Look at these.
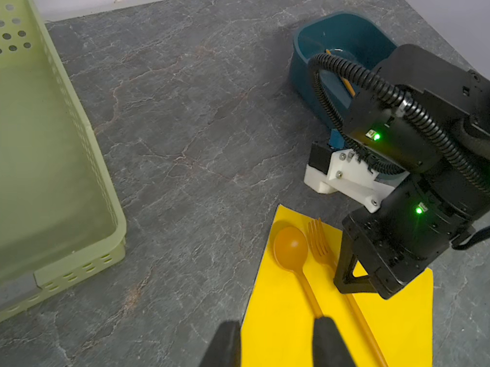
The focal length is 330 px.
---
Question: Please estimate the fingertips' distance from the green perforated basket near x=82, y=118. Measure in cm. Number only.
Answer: 27.1

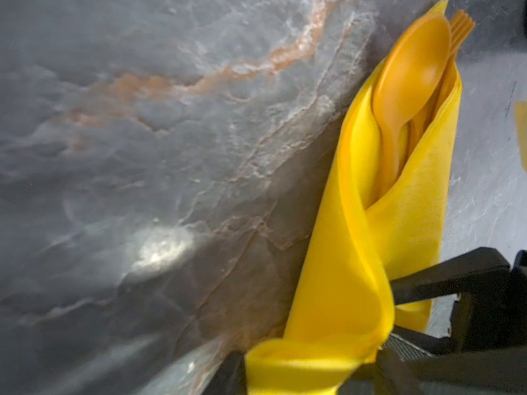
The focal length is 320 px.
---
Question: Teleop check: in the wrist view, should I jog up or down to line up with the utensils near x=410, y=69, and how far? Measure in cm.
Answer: 7.1 up

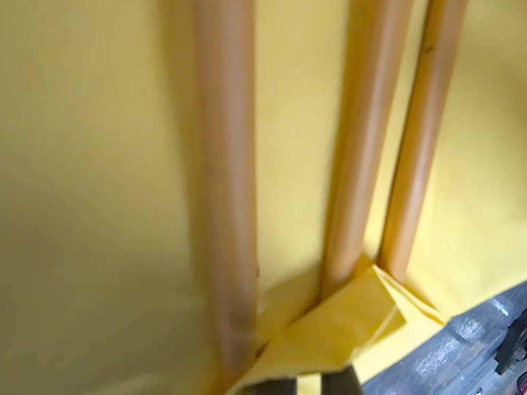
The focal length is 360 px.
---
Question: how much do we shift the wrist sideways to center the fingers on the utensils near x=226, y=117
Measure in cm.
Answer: 1.0 to the left

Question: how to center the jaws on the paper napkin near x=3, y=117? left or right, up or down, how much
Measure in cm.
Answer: 3.4 to the left, then 7.3 up

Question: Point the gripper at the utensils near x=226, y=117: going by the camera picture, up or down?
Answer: up

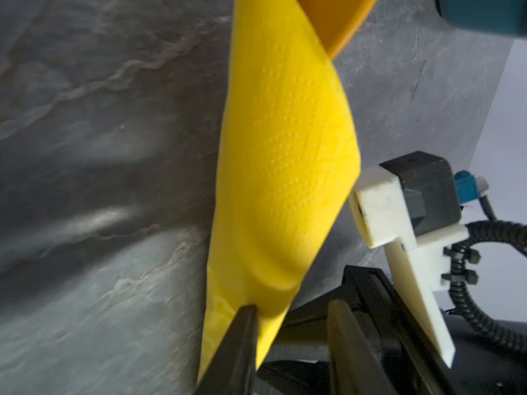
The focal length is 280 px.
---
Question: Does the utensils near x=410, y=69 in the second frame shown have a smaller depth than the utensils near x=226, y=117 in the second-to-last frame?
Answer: No.

